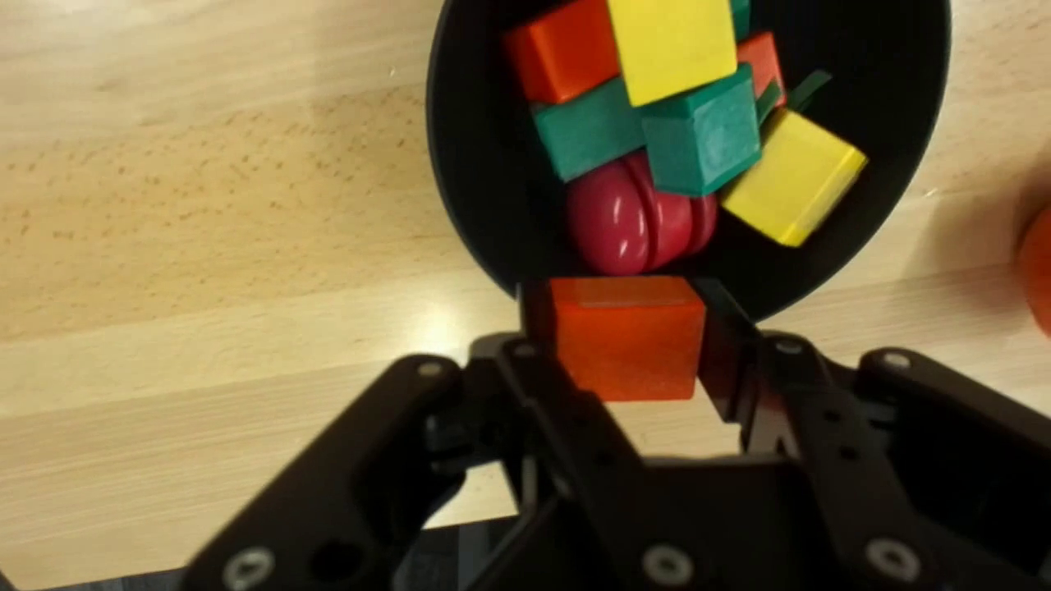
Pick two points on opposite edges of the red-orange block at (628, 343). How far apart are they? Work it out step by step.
Physical size ≈ 3.2 cm
Opposite edges: (627, 277), (629, 400)
Size in the image = sqrt((629 - 627)^2 + (400 - 277)^2) = 123 px
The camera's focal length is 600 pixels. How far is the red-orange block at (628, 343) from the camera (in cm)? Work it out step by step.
Depth = focal length * physical size / size in the image = 600 * 3.2 / 123 = 15.6 cm
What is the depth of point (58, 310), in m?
0.282
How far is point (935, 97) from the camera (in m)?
0.199
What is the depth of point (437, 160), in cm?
19.4
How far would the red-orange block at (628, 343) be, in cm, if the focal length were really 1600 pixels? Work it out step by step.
Depth = focal length * physical size / size in the image = 1600 * 3.2 / 123 = 41.6 cm
